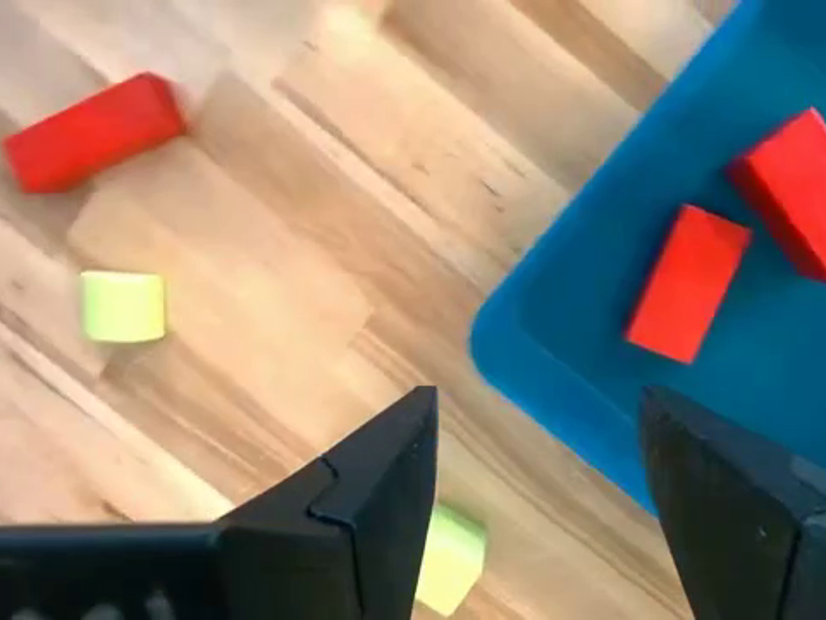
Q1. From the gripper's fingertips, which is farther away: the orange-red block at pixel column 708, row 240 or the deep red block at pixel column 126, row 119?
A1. The deep red block

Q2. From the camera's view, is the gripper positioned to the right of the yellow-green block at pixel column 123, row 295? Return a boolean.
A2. True

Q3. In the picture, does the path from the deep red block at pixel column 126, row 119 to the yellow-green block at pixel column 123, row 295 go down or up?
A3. Down

